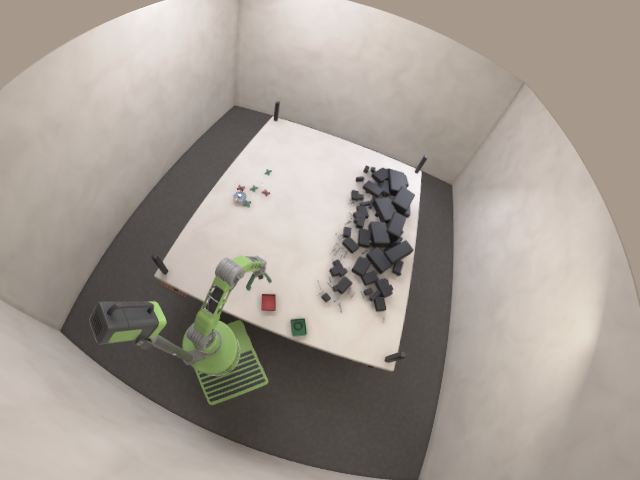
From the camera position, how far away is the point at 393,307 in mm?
2227

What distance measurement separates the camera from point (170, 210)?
10.144ft

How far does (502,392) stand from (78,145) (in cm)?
435.2

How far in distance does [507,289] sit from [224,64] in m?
4.858

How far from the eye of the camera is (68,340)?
1.918 metres

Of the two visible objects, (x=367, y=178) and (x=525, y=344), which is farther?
(x=367, y=178)

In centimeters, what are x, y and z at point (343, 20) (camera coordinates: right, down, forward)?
(31.9, -297.9, 283.5)

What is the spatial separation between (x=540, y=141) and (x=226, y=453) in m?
4.187

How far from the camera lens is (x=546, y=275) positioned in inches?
67.63

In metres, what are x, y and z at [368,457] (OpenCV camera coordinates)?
(0.484, 2.168, 2.071)

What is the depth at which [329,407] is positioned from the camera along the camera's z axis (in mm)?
2309

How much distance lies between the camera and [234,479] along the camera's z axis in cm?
107.0

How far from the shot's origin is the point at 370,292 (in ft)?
7.198

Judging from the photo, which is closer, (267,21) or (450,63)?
(450,63)

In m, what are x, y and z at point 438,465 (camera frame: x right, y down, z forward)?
(1.173, 2.232, 1.850)

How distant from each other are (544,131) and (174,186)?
4645 mm

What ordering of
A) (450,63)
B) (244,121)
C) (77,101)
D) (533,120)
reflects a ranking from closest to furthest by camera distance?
(77,101), (533,120), (450,63), (244,121)

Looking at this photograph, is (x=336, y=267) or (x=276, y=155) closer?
(x=336, y=267)

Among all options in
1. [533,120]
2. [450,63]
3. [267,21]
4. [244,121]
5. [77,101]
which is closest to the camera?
[77,101]

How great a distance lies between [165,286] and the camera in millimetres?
2590

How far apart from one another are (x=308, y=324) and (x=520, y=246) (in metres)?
2.176

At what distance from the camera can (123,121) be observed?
7.125 feet

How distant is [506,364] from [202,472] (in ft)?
7.851
